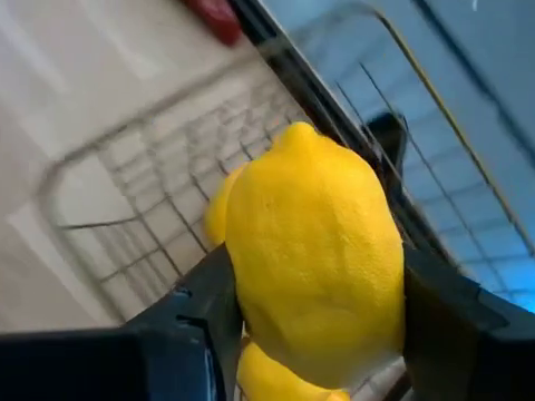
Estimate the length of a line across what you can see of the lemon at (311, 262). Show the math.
Physical span ≈ 4.0 cm
Edges: (235, 279), (401, 244)
Apparent span = sqrt((401 - 235)^2 + (279 - 244)^2) = 170 px
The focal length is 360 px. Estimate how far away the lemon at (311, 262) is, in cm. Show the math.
Distance = focal length * physical span / apparent span = 360 * 4.0 / 170 = 8.5 cm
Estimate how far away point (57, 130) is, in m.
0.270
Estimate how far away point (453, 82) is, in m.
0.467
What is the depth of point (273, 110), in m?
0.329
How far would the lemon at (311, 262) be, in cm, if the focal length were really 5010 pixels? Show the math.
Distance = focal length * physical span / apparent span = 5010 * 4.0 / 170 = 117.9 cm
